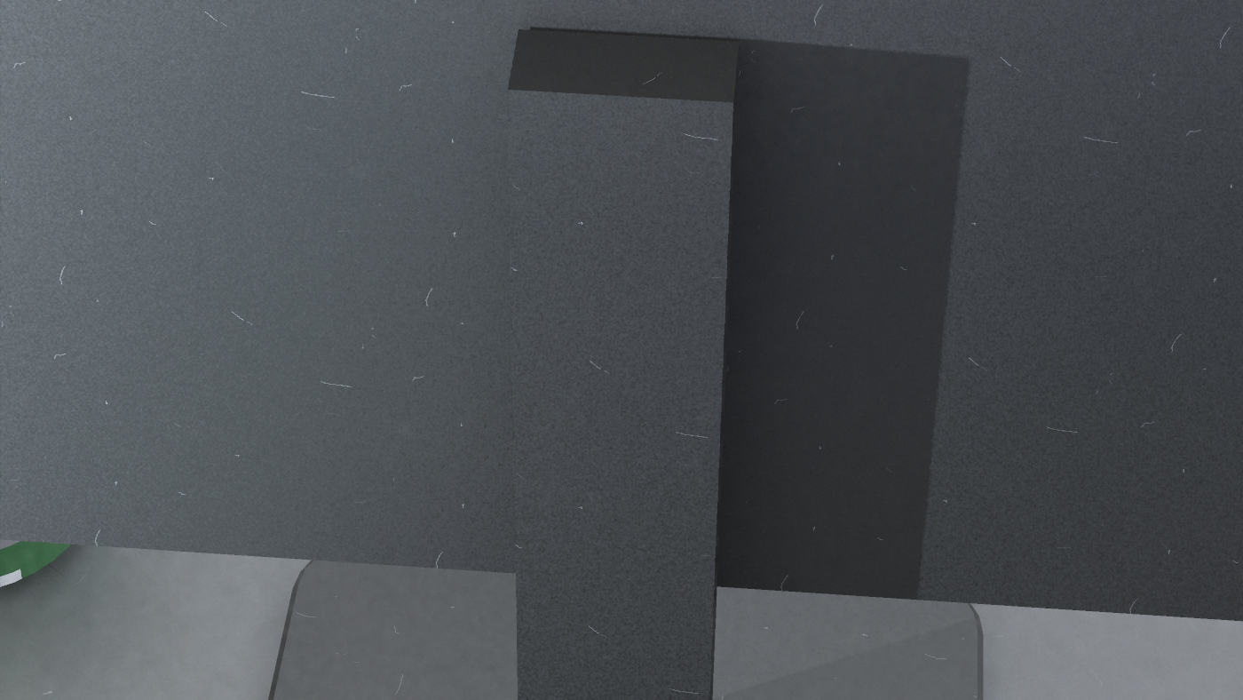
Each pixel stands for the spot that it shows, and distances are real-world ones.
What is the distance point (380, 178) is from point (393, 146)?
12 millimetres

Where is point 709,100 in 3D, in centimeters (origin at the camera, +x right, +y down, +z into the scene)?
(2.1, -6.0, 80.2)

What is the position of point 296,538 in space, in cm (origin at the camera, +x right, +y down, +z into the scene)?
(-9.3, 5.4, 95.1)

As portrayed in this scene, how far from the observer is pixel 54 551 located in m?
1.07

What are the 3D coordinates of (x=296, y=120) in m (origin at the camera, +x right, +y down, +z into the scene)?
(-0.083, -0.059, 0.850)

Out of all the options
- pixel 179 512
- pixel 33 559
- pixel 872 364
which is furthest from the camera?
pixel 33 559

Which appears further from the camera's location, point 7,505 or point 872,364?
point 7,505

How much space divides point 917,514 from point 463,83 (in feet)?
0.62

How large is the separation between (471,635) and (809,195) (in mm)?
246

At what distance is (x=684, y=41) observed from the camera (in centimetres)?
82.0

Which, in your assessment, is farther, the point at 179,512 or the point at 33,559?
the point at 33,559

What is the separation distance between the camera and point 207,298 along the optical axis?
89.2 cm

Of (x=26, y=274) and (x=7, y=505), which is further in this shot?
(x=7, y=505)

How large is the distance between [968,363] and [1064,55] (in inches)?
4.11

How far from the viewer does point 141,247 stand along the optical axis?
2.895 feet

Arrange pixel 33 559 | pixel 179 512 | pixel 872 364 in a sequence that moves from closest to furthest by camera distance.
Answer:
1. pixel 872 364
2. pixel 179 512
3. pixel 33 559

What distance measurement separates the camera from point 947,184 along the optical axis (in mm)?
846

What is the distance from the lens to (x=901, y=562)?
3.074 feet

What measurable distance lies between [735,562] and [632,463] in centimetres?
7.3

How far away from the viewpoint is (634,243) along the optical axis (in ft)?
2.73

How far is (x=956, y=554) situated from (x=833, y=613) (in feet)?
0.40

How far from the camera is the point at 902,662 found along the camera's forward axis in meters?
1.03

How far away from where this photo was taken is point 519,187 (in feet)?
2.70
